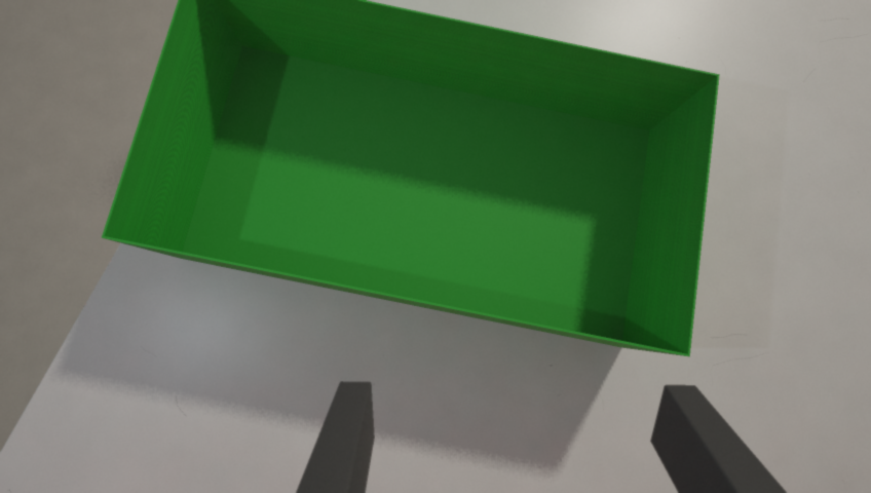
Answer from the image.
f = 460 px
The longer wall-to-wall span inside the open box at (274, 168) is 39.6 cm.
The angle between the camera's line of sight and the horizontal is 81°.
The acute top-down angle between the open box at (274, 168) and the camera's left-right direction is 11°.
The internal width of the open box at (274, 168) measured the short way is 20.6 cm.
